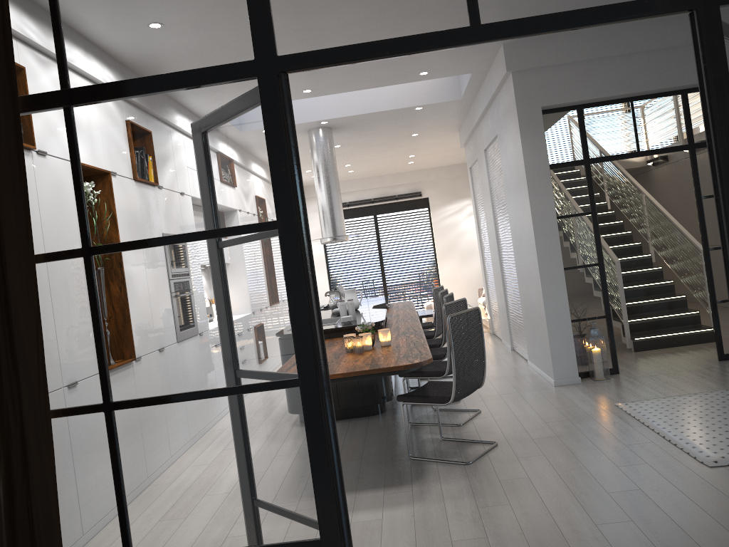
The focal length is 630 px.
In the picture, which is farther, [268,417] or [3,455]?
[268,417]

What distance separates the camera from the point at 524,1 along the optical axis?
2.00 m

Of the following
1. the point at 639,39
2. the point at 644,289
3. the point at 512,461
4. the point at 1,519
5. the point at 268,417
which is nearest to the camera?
the point at 1,519

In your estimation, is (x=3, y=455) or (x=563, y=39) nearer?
(x=3, y=455)

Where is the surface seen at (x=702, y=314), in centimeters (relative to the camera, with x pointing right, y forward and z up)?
(495, 925, -84)

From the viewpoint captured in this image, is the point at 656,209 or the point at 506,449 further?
the point at 656,209

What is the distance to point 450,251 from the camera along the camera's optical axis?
14491 millimetres

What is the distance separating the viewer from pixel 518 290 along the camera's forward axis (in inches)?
295

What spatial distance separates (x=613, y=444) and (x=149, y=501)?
3269 millimetres

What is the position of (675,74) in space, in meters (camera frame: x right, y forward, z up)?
(2.99, 6.05, 1.75)

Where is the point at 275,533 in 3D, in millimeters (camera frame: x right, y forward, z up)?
(-287, 2044, -896)

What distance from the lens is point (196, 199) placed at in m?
2.06

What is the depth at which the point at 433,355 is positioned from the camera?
20.1 feet

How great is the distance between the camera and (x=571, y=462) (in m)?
4.04

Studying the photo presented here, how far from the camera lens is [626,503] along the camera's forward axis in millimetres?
3329

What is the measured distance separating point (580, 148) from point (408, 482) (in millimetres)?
3850

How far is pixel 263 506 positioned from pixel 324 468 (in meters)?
0.24

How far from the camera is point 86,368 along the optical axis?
208 cm

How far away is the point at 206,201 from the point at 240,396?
64 cm

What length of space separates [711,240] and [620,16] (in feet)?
16.5

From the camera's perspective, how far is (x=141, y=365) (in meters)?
2.07

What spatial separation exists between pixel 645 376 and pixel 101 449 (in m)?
5.32

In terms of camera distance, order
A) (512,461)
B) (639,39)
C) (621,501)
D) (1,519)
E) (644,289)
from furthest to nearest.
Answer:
(644,289)
(639,39)
(512,461)
(621,501)
(1,519)
